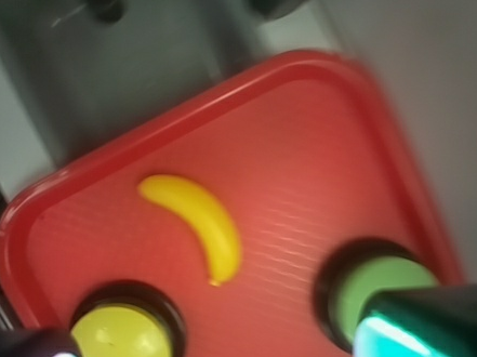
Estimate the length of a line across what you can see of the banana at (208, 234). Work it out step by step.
Physical size ≈ 8.6 cm
Edges: (161, 174), (237, 271)
Size in the image = sqrt((237 - 161)^2 + (271 - 174)^2) = 123 px
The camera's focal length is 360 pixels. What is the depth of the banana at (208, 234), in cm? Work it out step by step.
Depth = focal length * physical size / size in the image = 360 * 8.6 / 123 = 25.2 cm
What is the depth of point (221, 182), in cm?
26.1
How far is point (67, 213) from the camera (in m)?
0.259
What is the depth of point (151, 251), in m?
0.262
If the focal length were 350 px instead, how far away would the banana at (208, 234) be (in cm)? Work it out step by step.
Depth = focal length * physical size / size in the image = 350 * 8.6 / 123 = 24.5 cm
